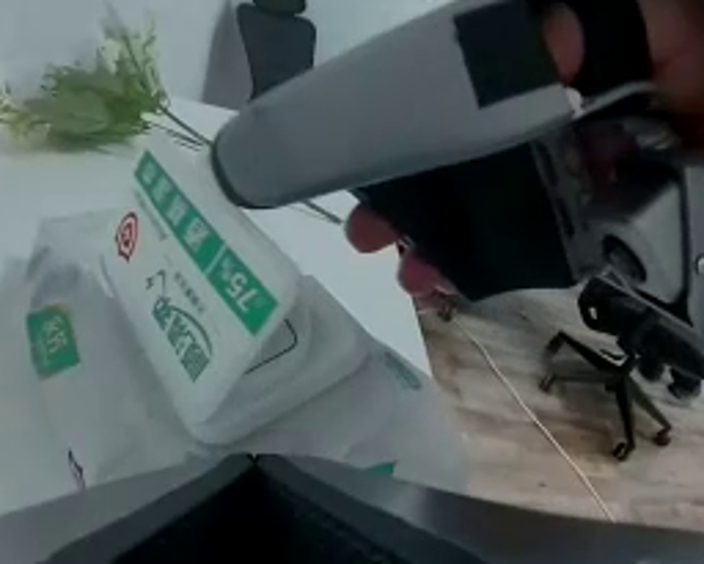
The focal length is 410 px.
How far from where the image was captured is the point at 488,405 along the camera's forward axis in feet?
5.286

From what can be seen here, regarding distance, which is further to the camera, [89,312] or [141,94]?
[141,94]

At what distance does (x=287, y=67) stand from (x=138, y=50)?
67.81 inches

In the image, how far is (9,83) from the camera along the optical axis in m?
0.234

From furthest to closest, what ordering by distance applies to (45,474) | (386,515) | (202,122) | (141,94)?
(202,122)
(141,94)
(45,474)
(386,515)

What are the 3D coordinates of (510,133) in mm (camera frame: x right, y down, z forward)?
(32, -29, 79)

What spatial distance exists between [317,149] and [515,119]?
0.040 m

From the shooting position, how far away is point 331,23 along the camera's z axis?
6.572 ft

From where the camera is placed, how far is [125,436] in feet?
0.345

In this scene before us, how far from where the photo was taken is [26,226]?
199 millimetres

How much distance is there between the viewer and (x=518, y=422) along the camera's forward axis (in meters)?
1.606

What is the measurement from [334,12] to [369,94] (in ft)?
7.715

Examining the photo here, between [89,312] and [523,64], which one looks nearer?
[523,64]

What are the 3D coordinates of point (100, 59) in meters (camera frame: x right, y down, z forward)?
(-0.200, -0.185, 0.270)

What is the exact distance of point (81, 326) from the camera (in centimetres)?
12.1

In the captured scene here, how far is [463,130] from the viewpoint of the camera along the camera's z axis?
0.262 feet

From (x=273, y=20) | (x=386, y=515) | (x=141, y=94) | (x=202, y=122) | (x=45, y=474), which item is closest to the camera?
(x=386, y=515)

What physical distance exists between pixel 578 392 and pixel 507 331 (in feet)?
1.461

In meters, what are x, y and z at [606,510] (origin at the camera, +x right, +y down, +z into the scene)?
(0.982, 0.849, 1.416)

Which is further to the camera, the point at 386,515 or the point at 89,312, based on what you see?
the point at 89,312

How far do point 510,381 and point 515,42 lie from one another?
189.1 cm

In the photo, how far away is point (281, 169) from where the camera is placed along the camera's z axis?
0.086 metres

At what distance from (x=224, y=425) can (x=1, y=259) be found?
0.171 meters
